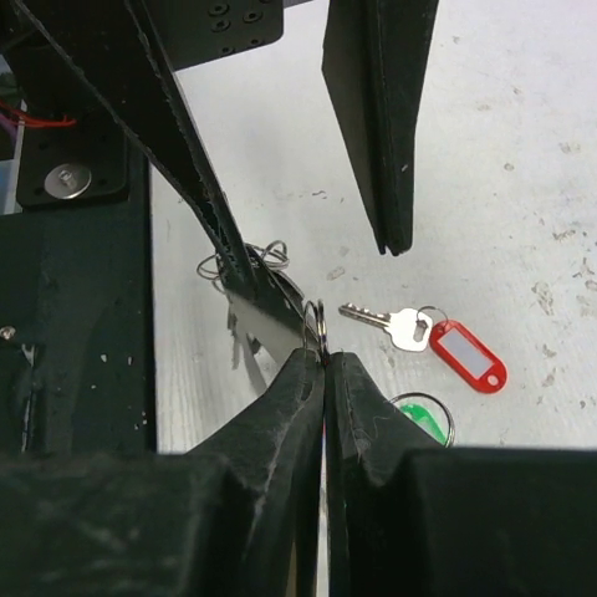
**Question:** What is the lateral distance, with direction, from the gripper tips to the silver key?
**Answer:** 4.4 cm right.

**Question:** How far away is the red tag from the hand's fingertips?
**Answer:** About 16.8 cm.

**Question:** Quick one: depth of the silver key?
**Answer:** About 30.9 cm.

